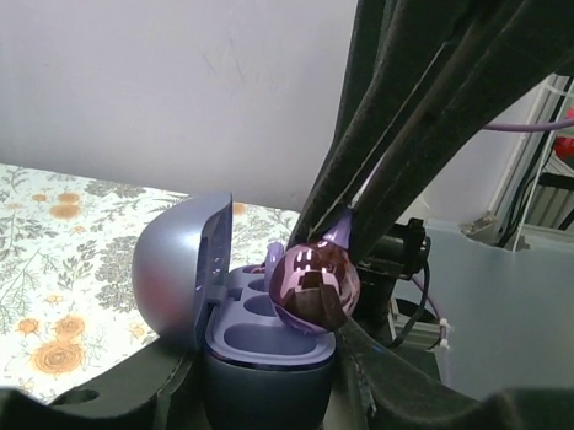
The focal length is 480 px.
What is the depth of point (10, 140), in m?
0.783
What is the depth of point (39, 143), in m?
0.782
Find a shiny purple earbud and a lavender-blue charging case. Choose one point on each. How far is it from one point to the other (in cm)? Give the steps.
Shiny purple earbud: at (314, 280), depth ≈ 9.5 cm
Lavender-blue charging case: at (267, 371), depth ≈ 8.8 cm
Difference across the image ≈ 1.8 cm
Depth difference = 9.5 − 8.8 = 0.7 cm
Straight-line distance = √(difference across the image² + depth difference²) = √(1.8² + 0.7²) = 1.9 cm
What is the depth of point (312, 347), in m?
0.099
